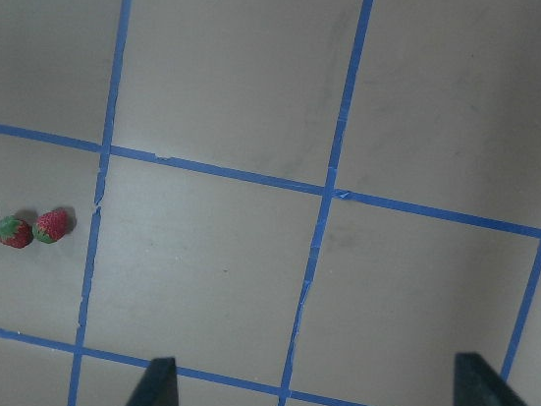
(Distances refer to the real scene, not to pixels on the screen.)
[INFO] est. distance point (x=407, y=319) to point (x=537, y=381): 164 mm.
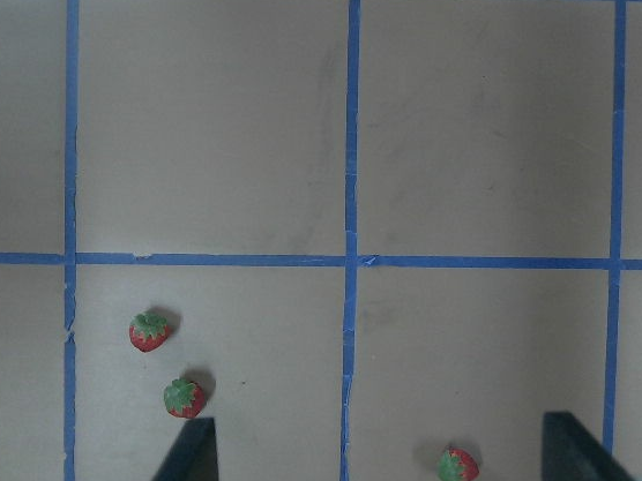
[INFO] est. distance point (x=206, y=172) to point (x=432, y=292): 225 mm.
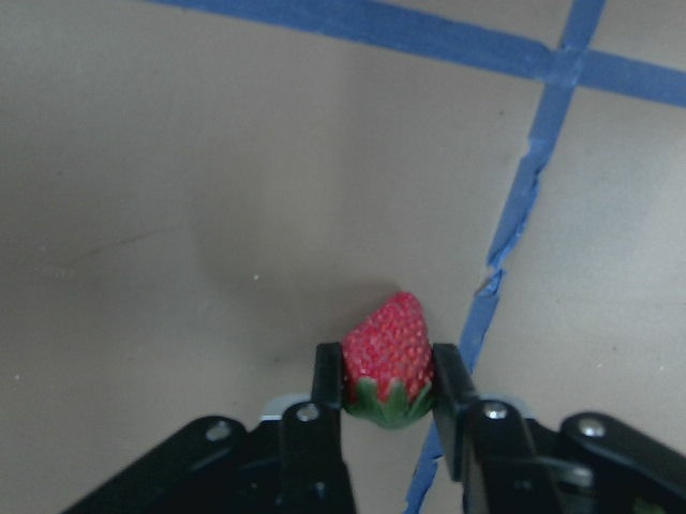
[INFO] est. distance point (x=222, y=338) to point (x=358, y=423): 63 mm.
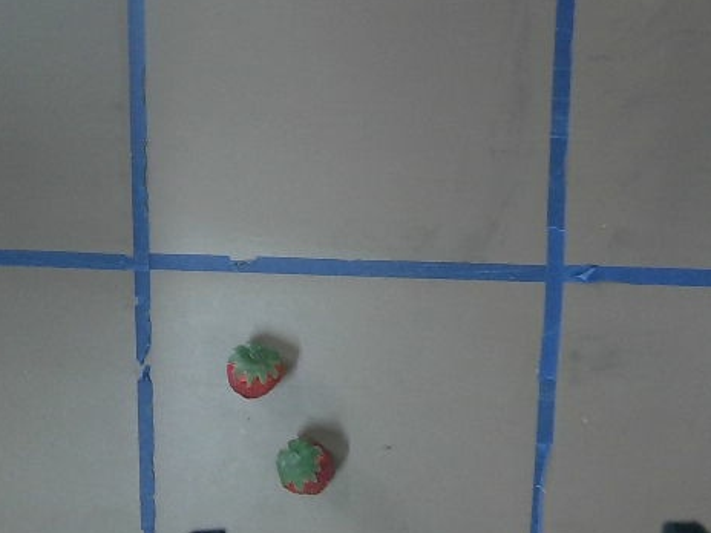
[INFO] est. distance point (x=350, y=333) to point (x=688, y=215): 203 mm.
